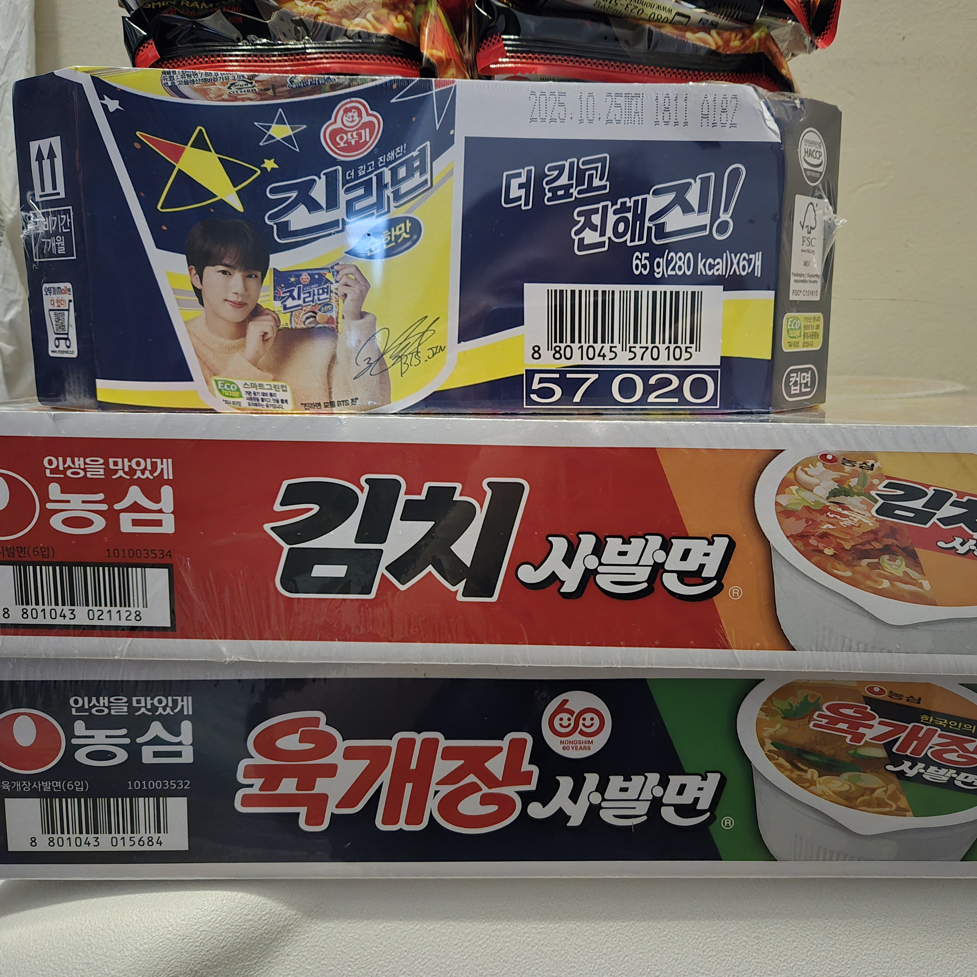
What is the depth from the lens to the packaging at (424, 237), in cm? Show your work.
Opposite edges: (23, 237), (835, 258)
Physical span across the line of sight ≈ 36.8 cm
Span in the image = √((835 − 23)² + (258 − 237)²) = 812 px
Focal length ≈ 860 px
Distance from the camera = focal length × physical span / span in the image = 860 × 36.8 / 812 = 39.0 cm
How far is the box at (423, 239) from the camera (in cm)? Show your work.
Opposite edges: (24, 234), (833, 255)
Physical span across the line of sight ≈ 36.7 cm
Span in the image = √((833 − 24)² + (255 − 234)²) = 809 px
Distance from the camera = focal length × physical span / span in the image = 860 × 36.7 / 809 = 39.0 cm
